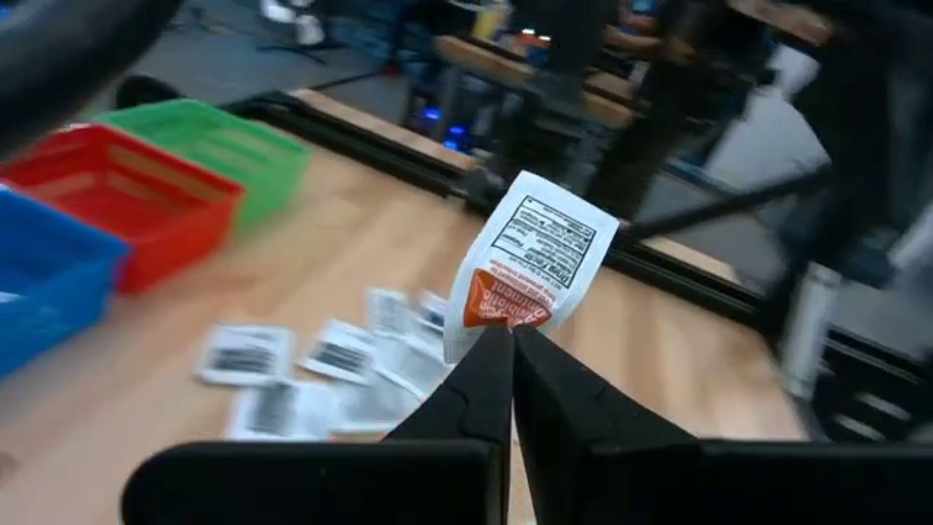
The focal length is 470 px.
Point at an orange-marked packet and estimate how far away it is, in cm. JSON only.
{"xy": [535, 254], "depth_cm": 11.8}
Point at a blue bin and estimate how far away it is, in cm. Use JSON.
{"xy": [63, 257], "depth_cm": 29.8}
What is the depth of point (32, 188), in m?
0.36
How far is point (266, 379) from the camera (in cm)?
30.7
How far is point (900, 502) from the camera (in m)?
0.04
